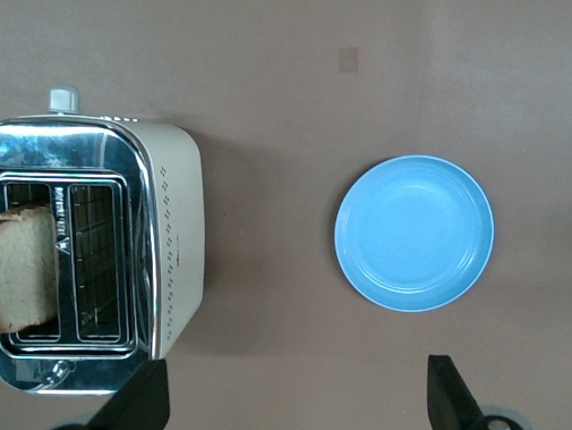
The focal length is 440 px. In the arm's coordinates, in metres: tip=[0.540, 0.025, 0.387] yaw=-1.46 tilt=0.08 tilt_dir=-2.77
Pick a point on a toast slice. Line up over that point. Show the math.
Toast slice: pixel (9, 250)
Where the gripper would land: (314, 199)
Error right in the picture ≈ -0.241 m
Error up in the picture ≈ -0.001 m
Picture right, in the arm's axes = (cos(yaw), sin(yaw)) = (cos(-1.46), sin(-1.46)) = (0.111, -0.994)
Picture up, in the arm's axes = (-sin(yaw), cos(yaw)) = (0.994, 0.111)
Move = error right × picture right + error up × picture up = -0.241 × (0.111, -0.994) + (-0.001) × (0.994, 0.111) = (-0.028, 0.239) m
Goal = tip + move = (0.540, 0.025) + (-0.028, 0.239) = (0.512, 0.264) m
Distance to move = √((-0.028)² + 0.239²) = 0.241 m
Lined up to begin with (within 0.02 m)? 0.241 ≥ 0.02, so no
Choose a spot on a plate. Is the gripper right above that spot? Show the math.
Plate: pixel (413, 224)
Where the gripper would land: (314, 199)
Error right in the picture ≈ 0.125 m
Error up in the picture ≈ -0.033 m
Picture right, in the arm's axes = (cos(yaw), sin(yaw)) = (cos(-1.46), sin(-1.46)) = (0.111, -0.994)
Picture up, in the arm's axes = (-sin(yaw), cos(yaw)) = (0.994, 0.111)
Move = error right × picture right + error up × picture up = 0.125 × (0.111, -0.994) + (-0.033) × (0.994, 0.111) = (-0.019, -0.128) m
Goal = tip + move = (0.540, 0.025) + (-0.019, -0.128) = (0.521, -0.103) m
Distance to move = √((-0.019)² + (-0.128)²) = 0.129 m
Lined up (within 0.02 m)? 0.129 ≥ 0.02, so no
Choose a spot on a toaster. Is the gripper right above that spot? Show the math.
Toaster: pixel (117, 179)
Where the gripper would land: (314, 199)
Error right in the picture ≈ -0.160 m
Error up in the picture ≈ 0.050 m
Picture right, in the arm's axes = (cos(yaw), sin(yaw)) = (cos(-1.46), sin(-1.46)) = (0.111, -0.994)
Picture up, in the arm's axes = (-sin(yaw), cos(yaw)) = (0.994, 0.111)
Move = error right × picture right + error up × picture up = -0.160 × (0.111, -0.994) + 0.050 × (0.994, 0.111) = (0.032, 0.165) m
Goal = tip + move = (0.540, 0.025) + (0.032, 0.165) = (0.572, 0.190) m
Distance to move = √(0.032² + 0.165²) = 0.168 m
Lined up (within 0.02 m)? 0.168 ≥ 0.02, so no
